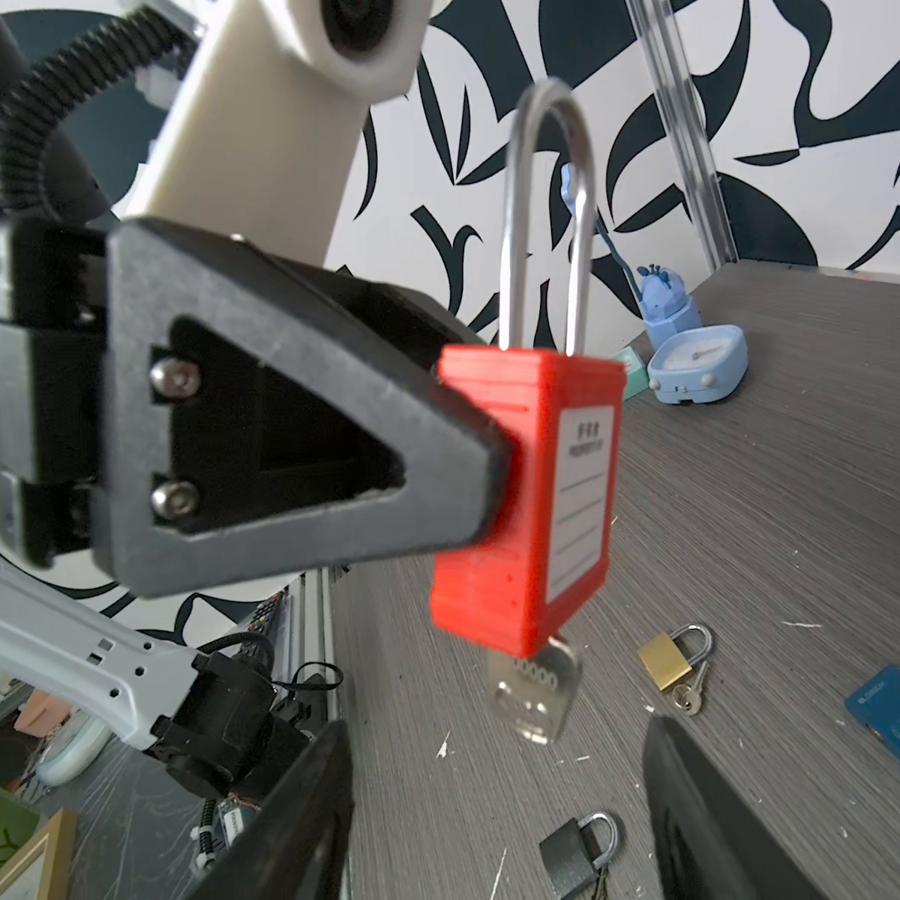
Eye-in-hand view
- Could you say whether the blue padlock @ (891, 704) or the red padlock @ (511, 586) is closer to the end effector tips?
- The red padlock — that one's closer.
- What direction, left or right, puts the gripper in line with the small brass padlock @ (661, 654)?
- My answer: right.
- What's the approach-axis offset to the silver key @ (686, 695) from the fingertips? Measure in inches.
- Estimated 7.0 inches.
- How far in front of the end effector tip, along its axis, is the small brass padlock @ (661, 654)? Measure in inches.
- Around 8.1 inches to go.
- quick check: the silver key @ (686, 695) left or right of the tool tip
- The answer is right.
